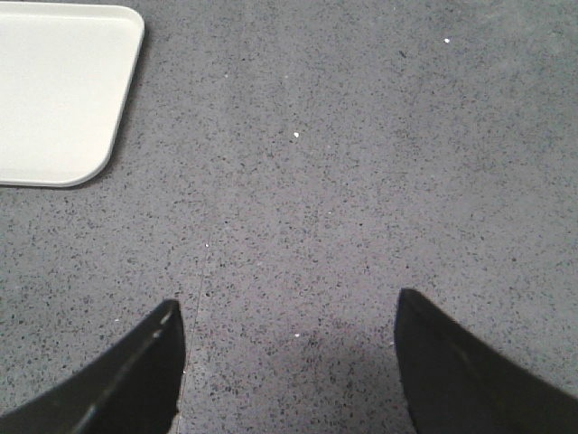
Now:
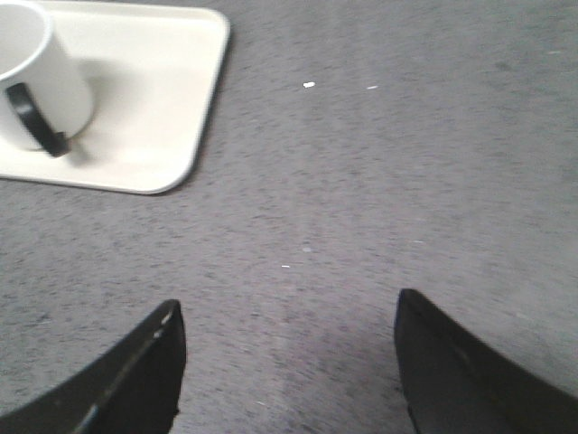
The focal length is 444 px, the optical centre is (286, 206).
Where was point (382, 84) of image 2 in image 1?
[295, 73]
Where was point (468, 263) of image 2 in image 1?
[377, 230]
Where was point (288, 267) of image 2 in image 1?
[210, 247]
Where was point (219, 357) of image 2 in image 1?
hidden
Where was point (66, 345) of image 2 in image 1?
out of view
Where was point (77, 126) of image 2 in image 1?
out of view
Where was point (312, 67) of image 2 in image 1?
[229, 59]
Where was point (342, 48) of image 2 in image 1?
[257, 41]
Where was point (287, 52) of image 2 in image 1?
[204, 46]
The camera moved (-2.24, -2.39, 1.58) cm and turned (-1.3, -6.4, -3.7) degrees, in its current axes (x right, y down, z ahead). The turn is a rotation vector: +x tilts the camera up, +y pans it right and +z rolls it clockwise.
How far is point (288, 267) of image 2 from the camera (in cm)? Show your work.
Same point in image 1: (210, 247)
Lens distortion: small
With the camera's turn undone = (210, 247) rotated by (1.3, 6.4, 3.7) degrees = (258, 233)
Parallax in y = 233 − 267 = -34 px
Pixels from centre = 233 − 206 = 27 px
Depth = (focal length × move down − pixels from centre × move ahead) / parallax = (444 × (-2.39) − 27 × 1.58) / (-34) = (-1061.16 − 42.66) / (-34) = -1103.82 / (-34) = 32.5 cm
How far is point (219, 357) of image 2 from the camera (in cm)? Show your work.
Same point in image 1: hidden, so can't triangulate
Depth by eye ≈ 29.8 cm
